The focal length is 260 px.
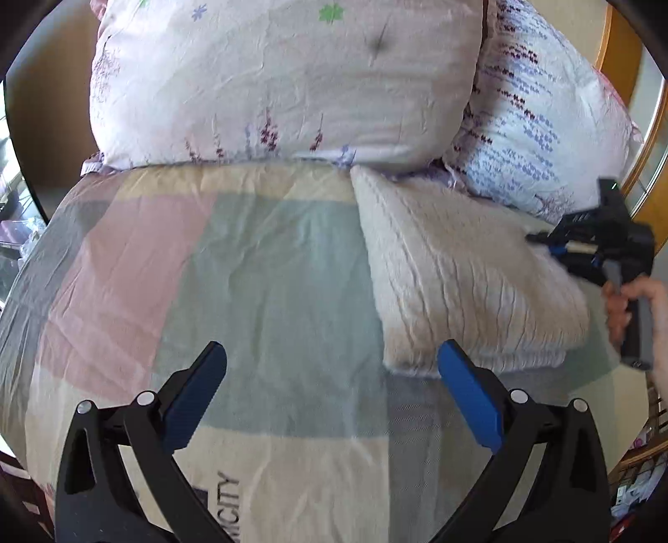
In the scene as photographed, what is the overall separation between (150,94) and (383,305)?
1.059 feet

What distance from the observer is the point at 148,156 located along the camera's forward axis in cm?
24.9

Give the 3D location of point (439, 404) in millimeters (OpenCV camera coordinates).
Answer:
(79, 95, 162)

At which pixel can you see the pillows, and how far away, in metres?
(284,84), 0.199 metres

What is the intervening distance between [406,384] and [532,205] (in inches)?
15.59

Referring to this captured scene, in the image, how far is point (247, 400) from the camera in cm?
14.5

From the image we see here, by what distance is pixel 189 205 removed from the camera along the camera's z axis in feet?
0.782

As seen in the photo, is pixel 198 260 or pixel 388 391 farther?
pixel 198 260

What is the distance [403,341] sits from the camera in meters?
0.144

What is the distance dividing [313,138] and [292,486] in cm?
32.3

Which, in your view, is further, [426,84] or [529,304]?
[426,84]

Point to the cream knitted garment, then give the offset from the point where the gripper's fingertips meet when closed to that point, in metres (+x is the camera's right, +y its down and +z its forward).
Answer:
(468,267), offset (0.097, -0.041, 0.036)

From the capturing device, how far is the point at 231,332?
169 mm

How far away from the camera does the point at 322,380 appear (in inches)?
6.38

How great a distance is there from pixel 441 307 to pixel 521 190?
0.334m

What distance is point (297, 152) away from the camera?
28.6cm

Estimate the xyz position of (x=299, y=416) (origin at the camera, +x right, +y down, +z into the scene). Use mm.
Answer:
(-21, 90, 145)

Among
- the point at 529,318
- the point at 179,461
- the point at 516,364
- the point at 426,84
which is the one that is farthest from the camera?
the point at 426,84

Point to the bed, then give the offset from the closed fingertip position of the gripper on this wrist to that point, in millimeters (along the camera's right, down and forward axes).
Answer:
(267,293), offset (-50, -22, 63)

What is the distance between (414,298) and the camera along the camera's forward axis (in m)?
0.152
